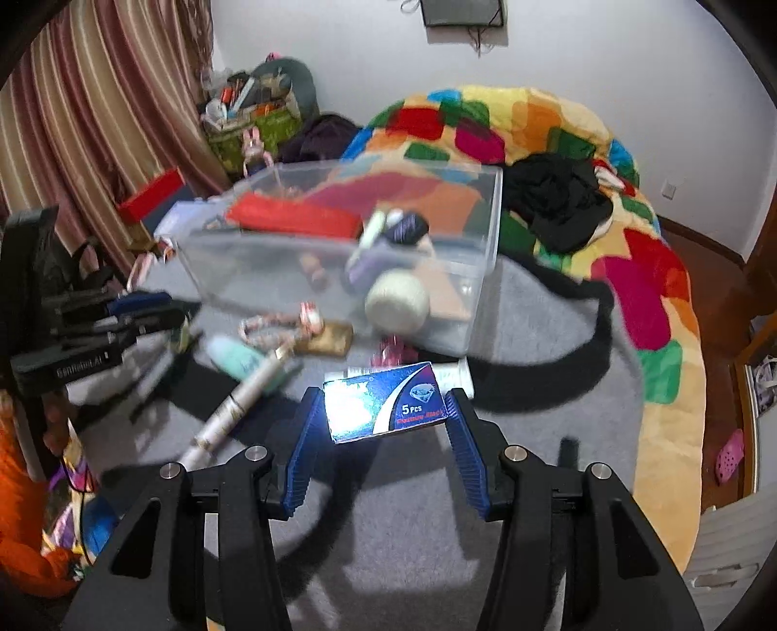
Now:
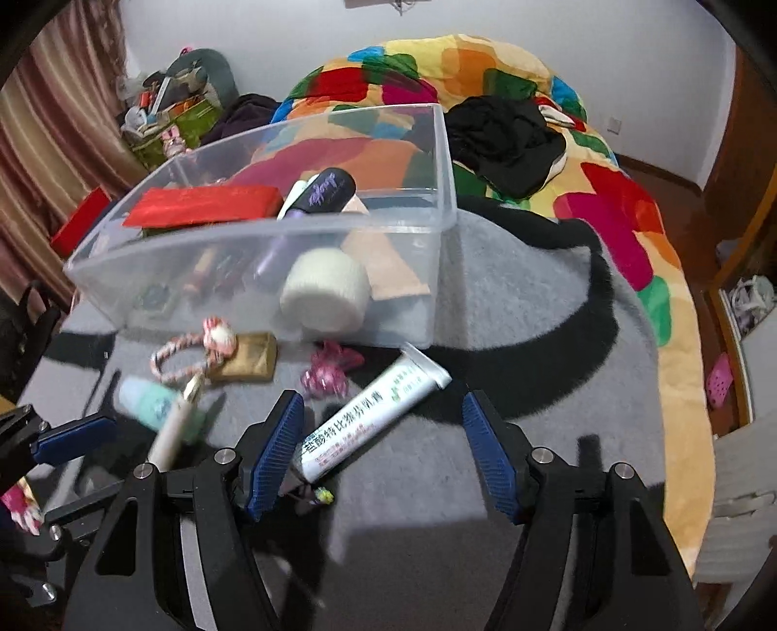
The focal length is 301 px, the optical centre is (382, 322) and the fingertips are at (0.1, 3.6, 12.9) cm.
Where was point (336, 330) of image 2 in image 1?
[399, 331]
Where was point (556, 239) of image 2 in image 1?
[575, 292]
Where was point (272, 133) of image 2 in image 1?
[351, 159]
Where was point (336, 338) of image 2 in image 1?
[397, 338]
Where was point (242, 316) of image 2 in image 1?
[327, 307]
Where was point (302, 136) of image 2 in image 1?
[379, 167]
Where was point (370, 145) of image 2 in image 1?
[439, 188]
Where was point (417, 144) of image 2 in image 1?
[480, 193]
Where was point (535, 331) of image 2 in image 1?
[543, 356]
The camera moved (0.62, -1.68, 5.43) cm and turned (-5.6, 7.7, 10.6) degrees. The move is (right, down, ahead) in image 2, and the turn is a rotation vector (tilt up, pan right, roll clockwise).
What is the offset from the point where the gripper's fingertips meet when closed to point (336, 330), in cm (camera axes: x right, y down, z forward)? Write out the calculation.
Same point in image 1: (399, 331)
Lens distortion: small
With the camera's turn undone = (399, 331) rotated by (5.6, -7.7, -10.6) degrees = (357, 302)
Parallax in y = 302 - 330 = -28 px
Pixels from centre = 302 - 322 = -20 px
Depth = (focal length * move down - pixels from centre * move ahead) / parallax = (301 * (-1.68) - (-20) * 5.43) / (-28) = (-505.68 - (-108.6)) / (-28) = -397.08 / (-28) = 14.2 cm
Right of the camera = (x - centre x) * depth / focal length = (336 - 382) * 14.2 / 301 = -2.2 cm
Down from the camera = (y - centre y) * depth / focal length = (330 - 322) * 14.2 / 301 = 0.4 cm
From the fingertips = (right, down, depth) - fingertips = (-2.2, 0.4, 14.2) - (0.1, 3.6, 12.9) = (-2.3, -3.2, 1.3) cm
Between the fingers? no
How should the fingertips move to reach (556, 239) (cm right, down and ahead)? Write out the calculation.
Same point in image 1: (575, 292)
Lens distortion: too large to triangulate
Estimated depth ≈ 15.9 cm
Right of the camera ≈ 10.8 cm
Down from the camera ≈ -5.2 cm
From the fingertips = (right, down, depth) - fingertips = (10.8, -5.2, 15.9) - (0.1, 3.6, 12.9) = (10.7, -8.8, 3.0) cm
Between the fingers? no
